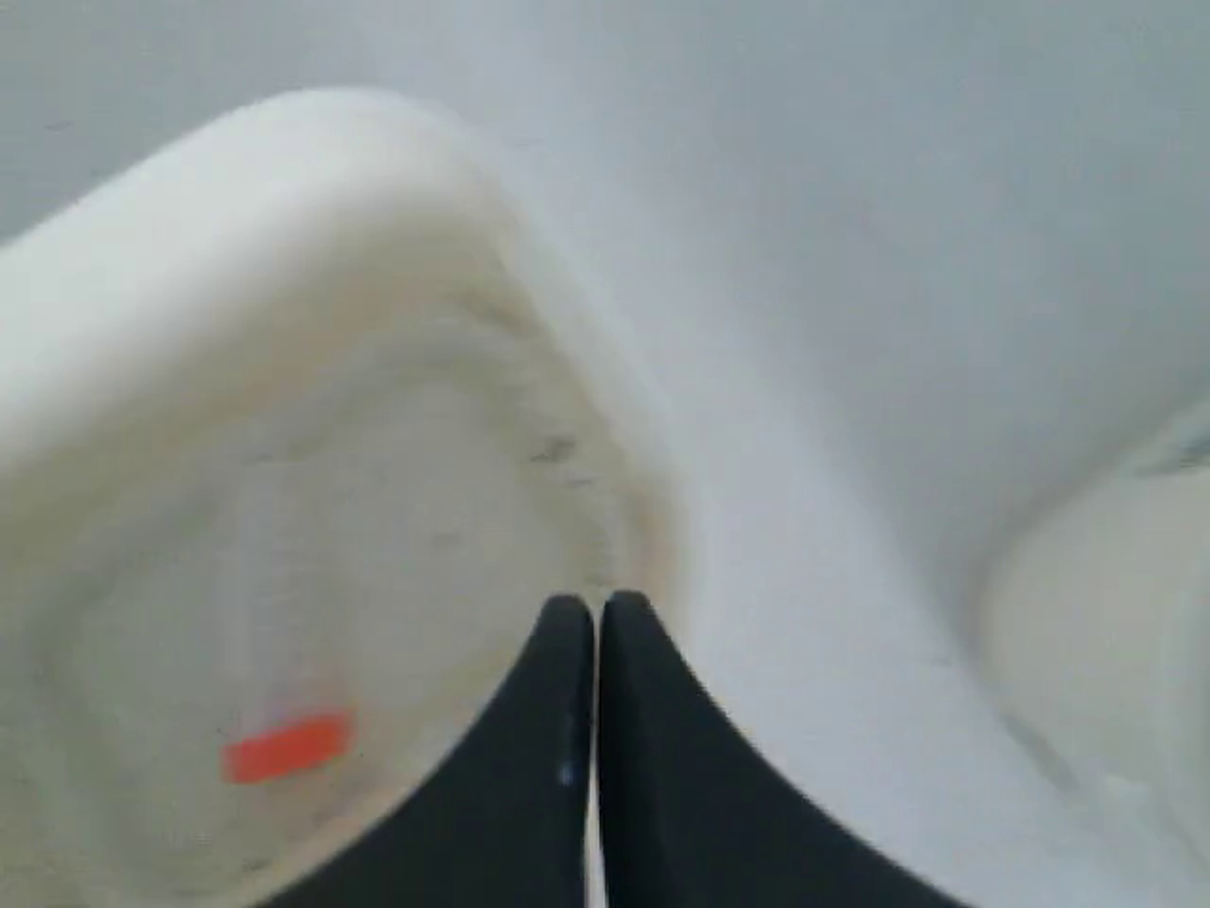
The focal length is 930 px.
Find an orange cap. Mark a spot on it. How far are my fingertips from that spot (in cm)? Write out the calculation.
Where the fingertips would meet: pixel (598, 663), depth: about 12.0 cm
Orange cap: pixel (290, 748), depth: about 32.6 cm
Ahead = object depth - fingertip depth = 32.6 - 12.0 = 20.6 cm
Right of the fingertips: about -10.8 cm
Down from the fingertips: about 8.4 cm
Straight-line distance = sqrt(ahead^2 + right^2 + down^2) = sqrt(20.6^2 + (-10.8)^2 + 8.4^2) = 24.7 cm
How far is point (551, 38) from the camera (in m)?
0.36
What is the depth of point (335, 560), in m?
0.34
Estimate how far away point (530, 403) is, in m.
0.34
